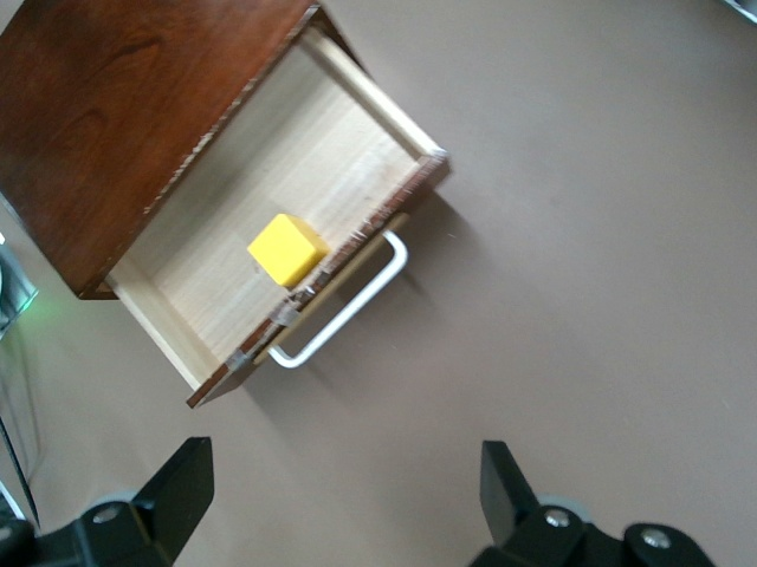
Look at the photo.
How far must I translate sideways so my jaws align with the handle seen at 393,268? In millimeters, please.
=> I'd say 24 mm right.
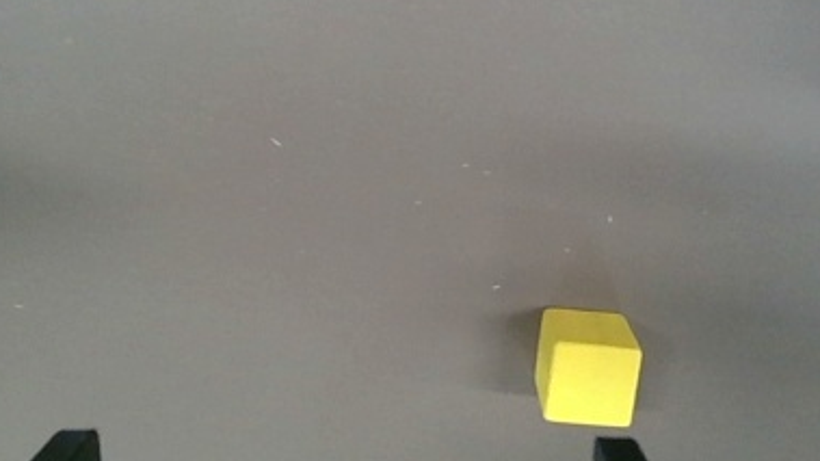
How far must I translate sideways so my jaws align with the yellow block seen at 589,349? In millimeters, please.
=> I'd say 112 mm right.
